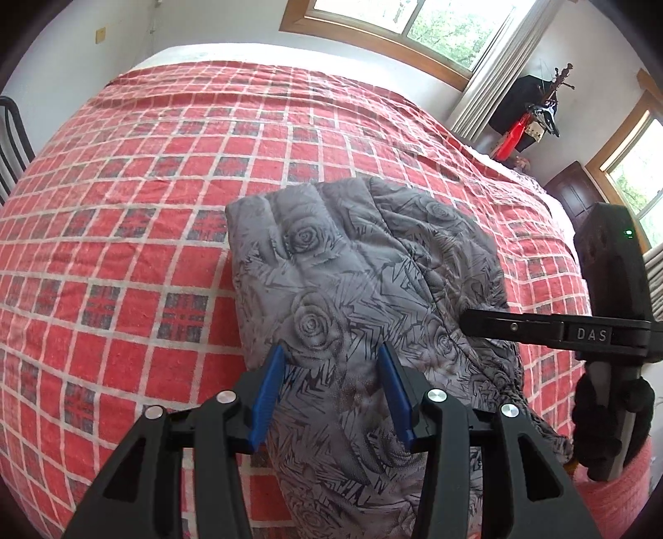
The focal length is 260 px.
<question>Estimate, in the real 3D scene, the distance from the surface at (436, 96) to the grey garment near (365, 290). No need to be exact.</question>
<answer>208 cm</answer>
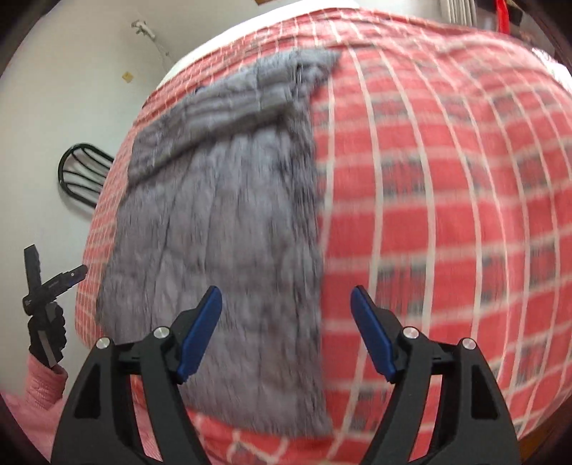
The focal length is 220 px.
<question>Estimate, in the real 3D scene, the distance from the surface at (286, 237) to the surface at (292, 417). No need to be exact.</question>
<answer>15 cm</answer>
